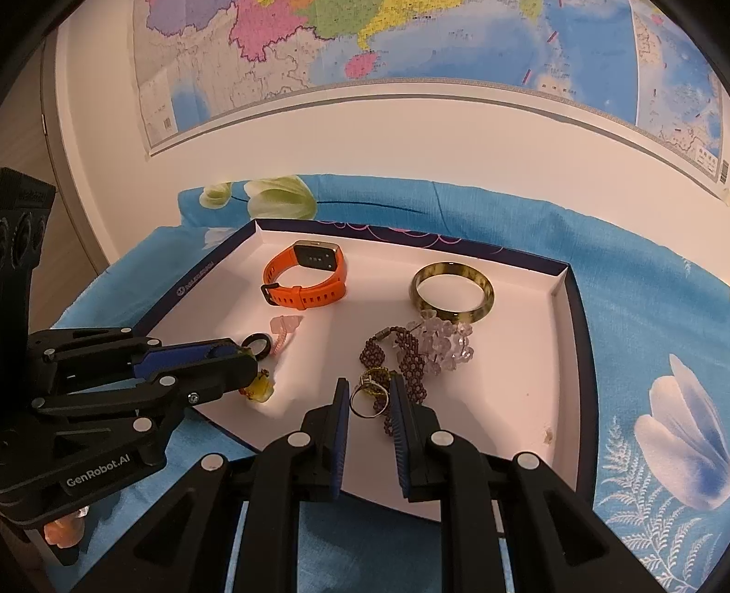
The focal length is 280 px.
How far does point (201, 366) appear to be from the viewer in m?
0.107

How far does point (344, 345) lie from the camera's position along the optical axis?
0.583 ft

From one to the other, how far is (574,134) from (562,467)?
27.0 centimetres

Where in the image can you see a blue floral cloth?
(666, 366)

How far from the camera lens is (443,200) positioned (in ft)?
0.863

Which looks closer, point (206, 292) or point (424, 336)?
point (424, 336)

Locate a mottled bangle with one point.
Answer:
(453, 292)

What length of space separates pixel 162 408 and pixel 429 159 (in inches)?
11.66

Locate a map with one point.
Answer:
[412, 39]

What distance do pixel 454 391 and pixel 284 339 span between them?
114mm

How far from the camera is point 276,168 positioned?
34.4 cm

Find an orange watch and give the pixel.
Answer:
(306, 279)

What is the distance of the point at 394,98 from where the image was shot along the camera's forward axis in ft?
0.771

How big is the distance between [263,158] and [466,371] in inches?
14.17

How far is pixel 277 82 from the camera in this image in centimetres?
26.0

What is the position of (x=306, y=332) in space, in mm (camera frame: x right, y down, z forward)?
(-40, 24, 189)

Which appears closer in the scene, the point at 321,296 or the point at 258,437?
the point at 258,437

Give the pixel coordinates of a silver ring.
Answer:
(368, 403)

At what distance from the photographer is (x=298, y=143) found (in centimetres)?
30.9

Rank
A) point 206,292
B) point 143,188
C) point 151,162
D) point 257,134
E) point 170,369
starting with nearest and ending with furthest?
point 170,369 < point 206,292 < point 257,134 < point 151,162 < point 143,188

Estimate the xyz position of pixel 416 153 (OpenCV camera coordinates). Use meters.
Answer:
(0.053, -0.150, 0.265)

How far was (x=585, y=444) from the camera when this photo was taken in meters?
0.088

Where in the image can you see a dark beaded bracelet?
(408, 361)
